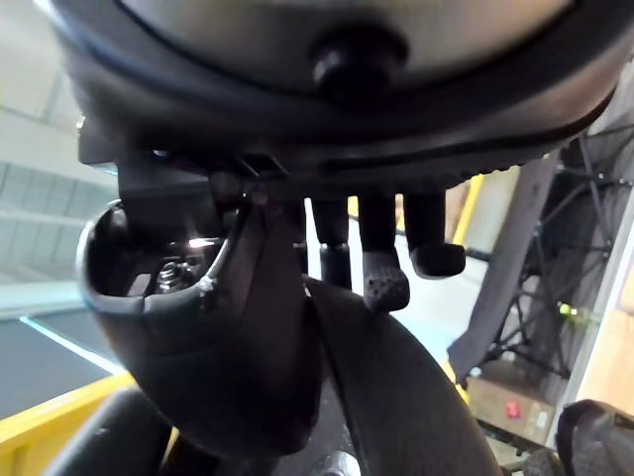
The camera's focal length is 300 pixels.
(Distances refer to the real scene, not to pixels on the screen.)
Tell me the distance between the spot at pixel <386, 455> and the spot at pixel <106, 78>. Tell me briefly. Close to 8.9 cm.
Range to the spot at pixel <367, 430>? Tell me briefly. Its depth is about 6.5 cm.
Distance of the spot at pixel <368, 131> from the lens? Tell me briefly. Around 5.7 cm.
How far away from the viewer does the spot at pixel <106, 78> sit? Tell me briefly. Looks like 5.1 cm.
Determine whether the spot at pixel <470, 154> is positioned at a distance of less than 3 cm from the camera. Nope
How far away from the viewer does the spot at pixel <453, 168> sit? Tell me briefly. 6.5 cm.
